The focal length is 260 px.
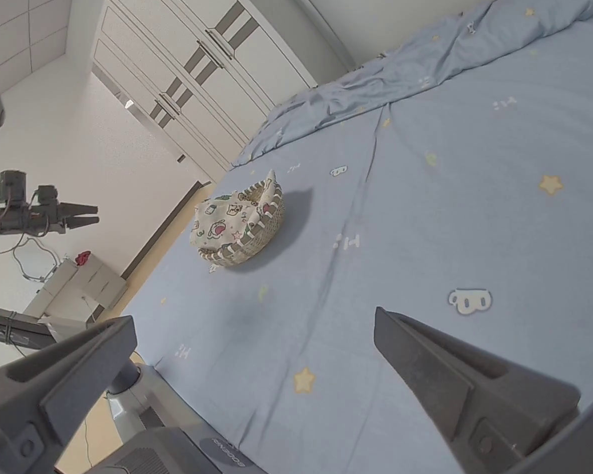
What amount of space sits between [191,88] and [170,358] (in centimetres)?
177.6

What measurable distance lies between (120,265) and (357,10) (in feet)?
11.75

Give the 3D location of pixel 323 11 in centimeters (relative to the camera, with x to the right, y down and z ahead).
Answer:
(24.2, -142.8, 130.2)

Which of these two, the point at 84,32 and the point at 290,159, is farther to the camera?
the point at 84,32

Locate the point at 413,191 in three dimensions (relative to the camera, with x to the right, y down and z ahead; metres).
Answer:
(0.211, -0.074, 0.450)

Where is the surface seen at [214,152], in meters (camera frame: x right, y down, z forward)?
(-0.711, -0.731, 2.097)

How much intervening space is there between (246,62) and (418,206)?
1399 mm

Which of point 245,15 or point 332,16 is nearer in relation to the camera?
point 245,15

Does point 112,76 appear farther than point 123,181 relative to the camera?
No

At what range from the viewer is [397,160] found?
53.1 cm

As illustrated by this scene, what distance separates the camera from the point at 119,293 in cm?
255.3

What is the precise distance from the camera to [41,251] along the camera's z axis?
84.02 inches

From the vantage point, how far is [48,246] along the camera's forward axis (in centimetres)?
221.4

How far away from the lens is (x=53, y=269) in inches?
87.66

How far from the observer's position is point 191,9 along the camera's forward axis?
106.0 centimetres

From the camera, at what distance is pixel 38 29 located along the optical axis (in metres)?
1.38

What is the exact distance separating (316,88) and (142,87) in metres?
1.58

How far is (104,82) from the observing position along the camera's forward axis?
2591mm

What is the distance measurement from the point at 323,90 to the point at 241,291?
0.86 meters

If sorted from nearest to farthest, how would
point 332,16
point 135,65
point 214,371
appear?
1. point 214,371
2. point 332,16
3. point 135,65

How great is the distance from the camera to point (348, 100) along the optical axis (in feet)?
2.69

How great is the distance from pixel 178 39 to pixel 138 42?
411mm

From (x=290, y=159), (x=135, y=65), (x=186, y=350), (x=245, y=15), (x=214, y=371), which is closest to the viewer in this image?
(x=214, y=371)
